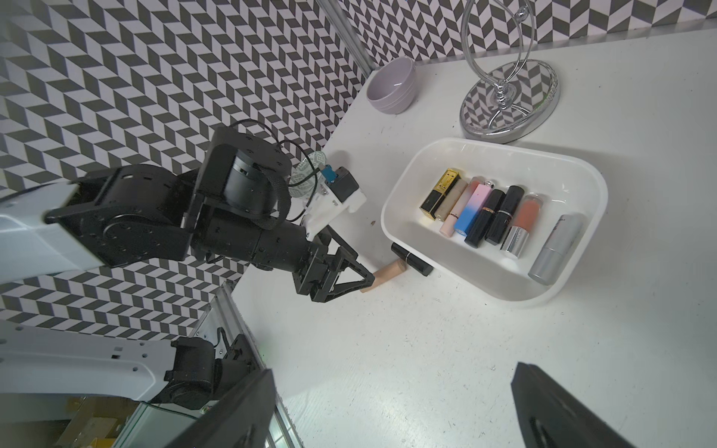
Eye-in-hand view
distance, fingertips to the box we count eight tubes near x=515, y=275 (inches) = 10.4
